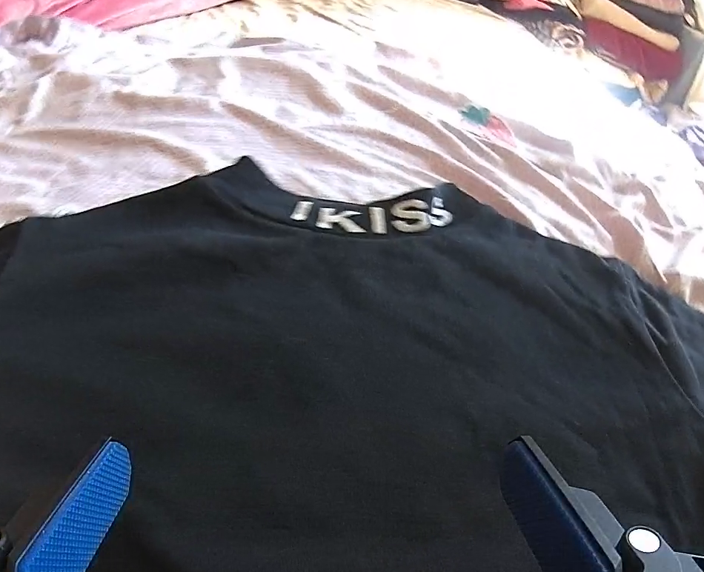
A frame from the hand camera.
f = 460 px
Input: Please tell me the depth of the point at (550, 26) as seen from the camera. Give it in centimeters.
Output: 130.8
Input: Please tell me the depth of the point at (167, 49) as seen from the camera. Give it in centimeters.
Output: 43.9
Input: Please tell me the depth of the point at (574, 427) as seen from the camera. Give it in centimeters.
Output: 18.5
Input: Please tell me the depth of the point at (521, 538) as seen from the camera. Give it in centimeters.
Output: 14.4
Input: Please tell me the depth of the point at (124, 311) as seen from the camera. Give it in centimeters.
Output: 17.7
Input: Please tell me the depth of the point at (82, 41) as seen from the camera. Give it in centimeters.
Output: 46.5
